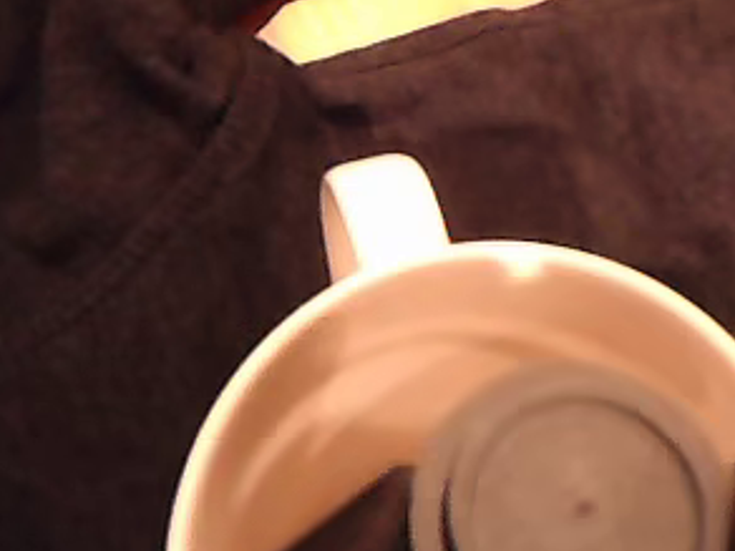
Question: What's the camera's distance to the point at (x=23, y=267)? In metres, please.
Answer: About 0.227 metres.

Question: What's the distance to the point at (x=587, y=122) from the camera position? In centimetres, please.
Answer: The camera is 24.5 centimetres from the point at (x=587, y=122).

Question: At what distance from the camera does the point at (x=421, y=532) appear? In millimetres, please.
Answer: Close to 110 millimetres.

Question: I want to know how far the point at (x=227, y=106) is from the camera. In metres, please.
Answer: 0.226 metres, roughly.

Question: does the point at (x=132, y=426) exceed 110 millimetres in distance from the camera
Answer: yes

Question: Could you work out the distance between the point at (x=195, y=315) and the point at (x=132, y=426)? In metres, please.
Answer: About 0.023 metres apart.

